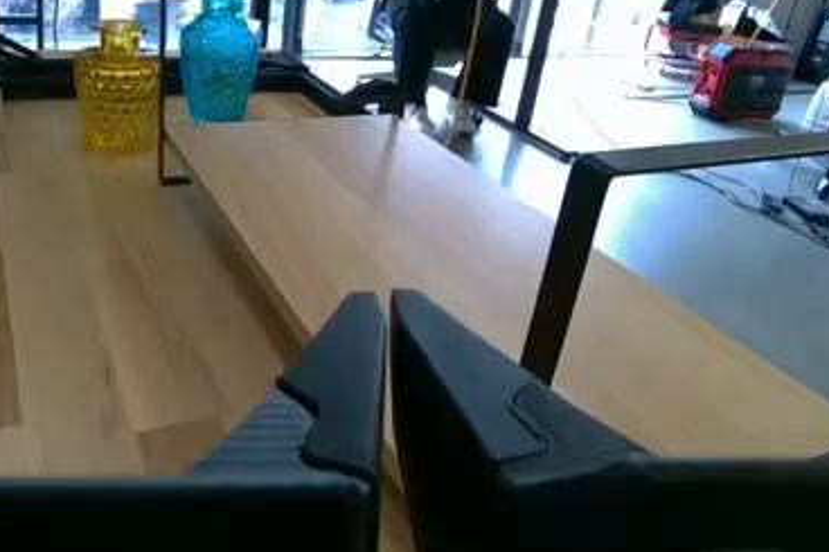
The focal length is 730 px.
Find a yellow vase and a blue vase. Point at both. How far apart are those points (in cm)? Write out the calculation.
Yellow vase: at (118, 75), depth: about 58.9 cm
Blue vase: at (219, 41), depth: about 63.5 cm
Offset in the image plane: about 8.4 cm
Depth offset = 63.5 - 58.9 = 4.6 cm
Straight-line distance = sqrt(offset in the image plane^2 + depth offset^2) = sqrt(8.4^2 + 4.6^2) = 9.6 cm
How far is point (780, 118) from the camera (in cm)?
408.4
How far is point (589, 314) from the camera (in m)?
0.358
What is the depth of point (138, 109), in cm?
60.2
